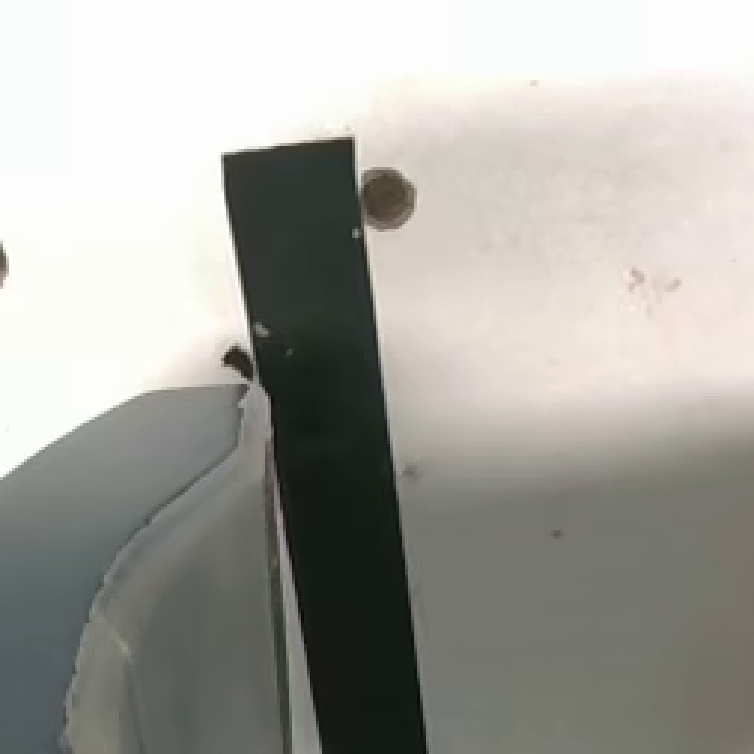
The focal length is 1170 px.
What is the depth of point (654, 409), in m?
0.187
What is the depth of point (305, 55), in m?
0.168
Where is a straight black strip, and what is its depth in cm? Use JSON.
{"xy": [293, 192], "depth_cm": 17.7}
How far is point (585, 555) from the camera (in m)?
0.200
